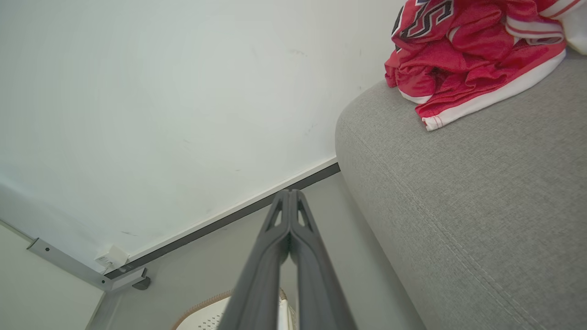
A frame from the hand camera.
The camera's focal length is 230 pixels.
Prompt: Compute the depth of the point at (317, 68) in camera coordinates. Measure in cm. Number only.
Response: 63.2

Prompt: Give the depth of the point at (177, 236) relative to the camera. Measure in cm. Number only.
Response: 92.0

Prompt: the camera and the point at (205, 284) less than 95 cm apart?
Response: Yes.

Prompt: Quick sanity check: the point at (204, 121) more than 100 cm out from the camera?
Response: No.

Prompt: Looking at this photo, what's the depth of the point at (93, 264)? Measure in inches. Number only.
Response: 37.7

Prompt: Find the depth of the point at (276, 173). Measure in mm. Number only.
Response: 820

